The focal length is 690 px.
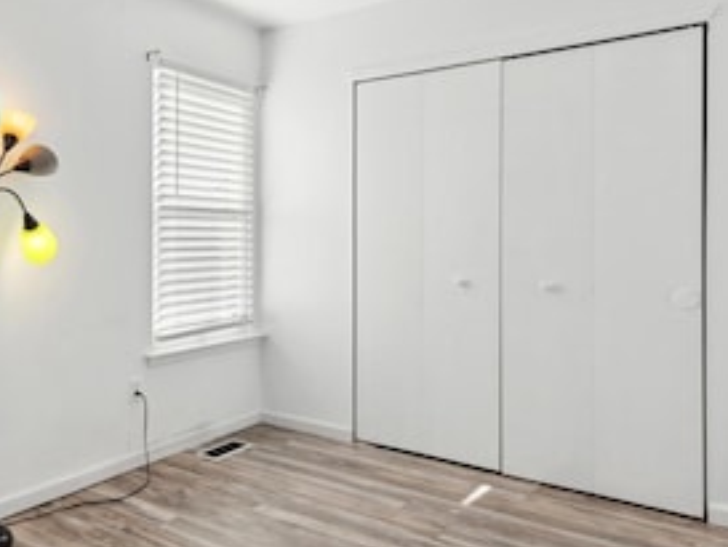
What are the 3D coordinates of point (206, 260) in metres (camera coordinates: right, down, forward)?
(-0.99, -0.08, 4.15)

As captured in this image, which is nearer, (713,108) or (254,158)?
(713,108)

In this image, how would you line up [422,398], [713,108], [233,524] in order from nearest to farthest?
1. [233,524]
2. [713,108]
3. [422,398]

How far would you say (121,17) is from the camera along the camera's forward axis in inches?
134

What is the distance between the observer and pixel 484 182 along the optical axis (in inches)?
159

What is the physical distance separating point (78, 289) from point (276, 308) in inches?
65.7

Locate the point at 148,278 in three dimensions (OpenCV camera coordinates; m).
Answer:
(-1.20, 0.03, 3.65)

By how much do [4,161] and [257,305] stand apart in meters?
2.25

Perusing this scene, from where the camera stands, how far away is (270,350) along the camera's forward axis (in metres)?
4.69

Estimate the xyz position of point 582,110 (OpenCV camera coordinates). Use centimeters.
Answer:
(99, -81, 383)

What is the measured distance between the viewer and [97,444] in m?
3.35

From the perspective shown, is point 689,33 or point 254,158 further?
point 254,158

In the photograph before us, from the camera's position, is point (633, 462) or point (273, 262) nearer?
point (633, 462)

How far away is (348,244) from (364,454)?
126 cm

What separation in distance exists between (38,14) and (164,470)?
244 cm

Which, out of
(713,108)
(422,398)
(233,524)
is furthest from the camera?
(422,398)

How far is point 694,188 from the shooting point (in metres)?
3.65

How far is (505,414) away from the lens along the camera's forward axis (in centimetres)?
407

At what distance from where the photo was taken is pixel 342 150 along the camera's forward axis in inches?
173

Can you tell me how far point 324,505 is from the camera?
11.1 ft

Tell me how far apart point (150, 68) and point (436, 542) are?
271 centimetres

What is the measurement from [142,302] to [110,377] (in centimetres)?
45

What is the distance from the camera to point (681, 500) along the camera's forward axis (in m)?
3.72
